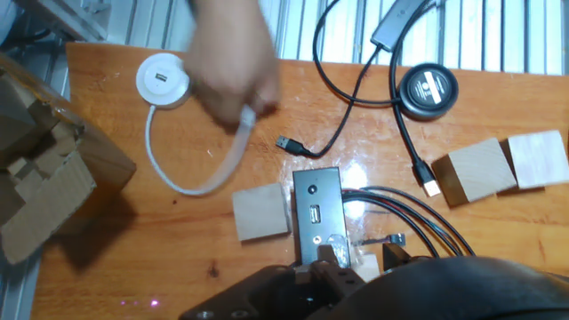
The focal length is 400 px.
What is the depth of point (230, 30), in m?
0.345
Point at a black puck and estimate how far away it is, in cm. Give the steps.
Location: (429, 84)
Edges: (399, 92), (458, 92)
Apparent size = 458 - 399 = 59 px
Actual size ≈ 6.0 cm
Distance = focal length * actual size / apparent size = 400 * 6.0 / 59 = 40.7 cm
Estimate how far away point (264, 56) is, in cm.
37.1
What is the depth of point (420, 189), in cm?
42.5
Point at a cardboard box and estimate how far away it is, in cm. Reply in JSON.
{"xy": [62, 182], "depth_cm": 32.4}
